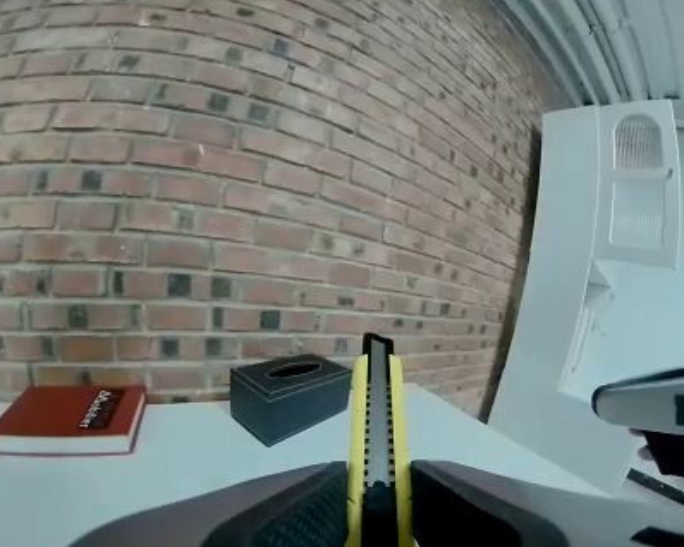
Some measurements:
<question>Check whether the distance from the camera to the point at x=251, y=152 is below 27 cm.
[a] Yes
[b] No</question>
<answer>b</answer>
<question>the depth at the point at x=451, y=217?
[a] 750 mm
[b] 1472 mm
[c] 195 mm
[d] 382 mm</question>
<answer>a</answer>
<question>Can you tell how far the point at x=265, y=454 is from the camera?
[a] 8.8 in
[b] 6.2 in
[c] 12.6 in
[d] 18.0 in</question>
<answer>c</answer>
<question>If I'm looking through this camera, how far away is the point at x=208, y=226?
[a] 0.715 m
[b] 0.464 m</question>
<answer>b</answer>
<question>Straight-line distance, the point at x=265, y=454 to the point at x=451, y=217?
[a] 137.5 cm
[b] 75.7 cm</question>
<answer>b</answer>
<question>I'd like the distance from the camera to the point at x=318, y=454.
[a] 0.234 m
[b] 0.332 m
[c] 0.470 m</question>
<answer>b</answer>
